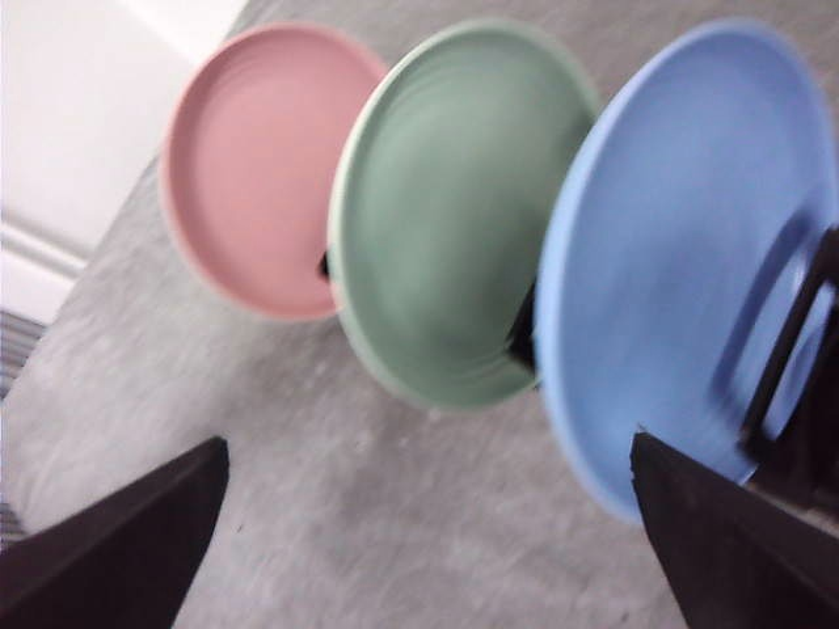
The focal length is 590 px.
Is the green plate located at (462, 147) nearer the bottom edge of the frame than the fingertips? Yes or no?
No.

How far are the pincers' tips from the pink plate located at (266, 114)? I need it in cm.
About 35.2 centimetres.

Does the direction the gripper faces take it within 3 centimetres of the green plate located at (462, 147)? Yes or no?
No.

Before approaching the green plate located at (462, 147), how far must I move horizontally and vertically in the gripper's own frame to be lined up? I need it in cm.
1.7 centimetres right, 4.0 centimetres up.

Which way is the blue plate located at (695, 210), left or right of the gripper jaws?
Right.

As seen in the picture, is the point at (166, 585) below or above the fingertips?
Below.

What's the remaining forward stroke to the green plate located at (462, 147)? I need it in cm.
About 22.2 centimetres.

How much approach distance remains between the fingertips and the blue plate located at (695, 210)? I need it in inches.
About 6.2 inches.

